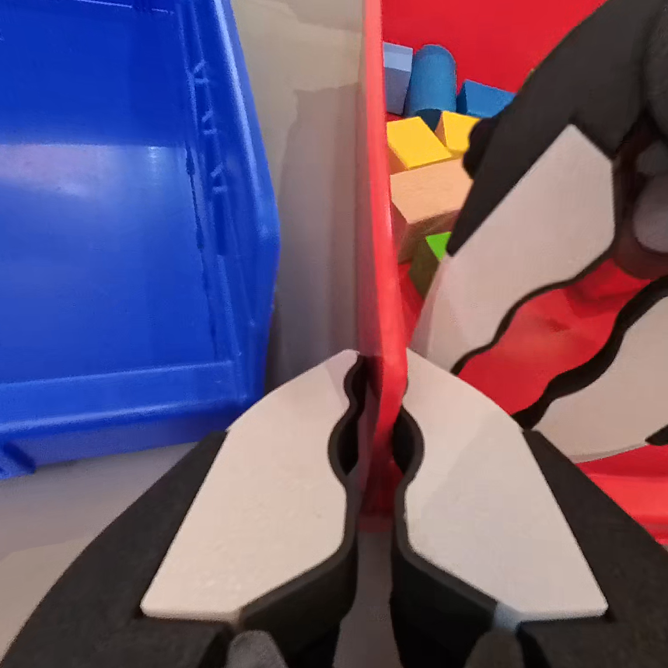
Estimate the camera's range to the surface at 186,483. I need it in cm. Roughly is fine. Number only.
8

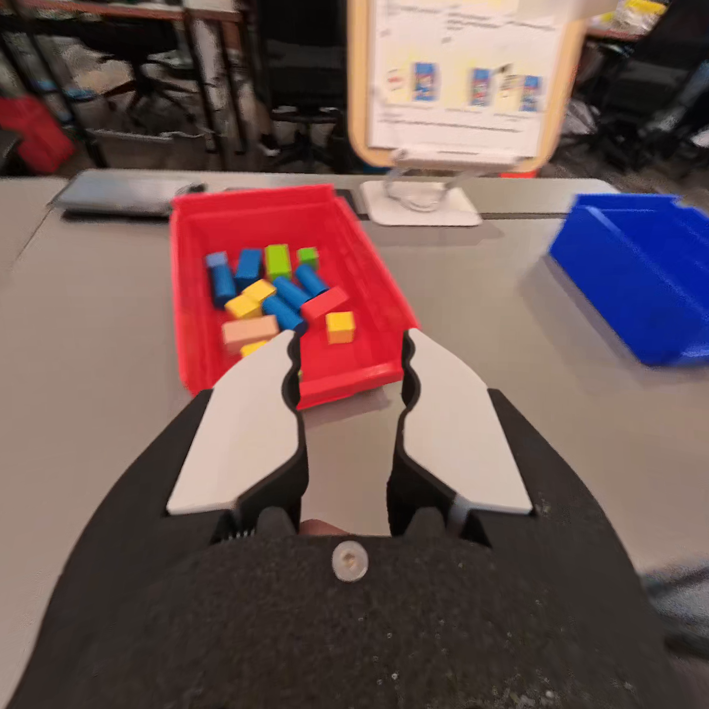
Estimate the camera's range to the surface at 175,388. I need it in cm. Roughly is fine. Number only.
34

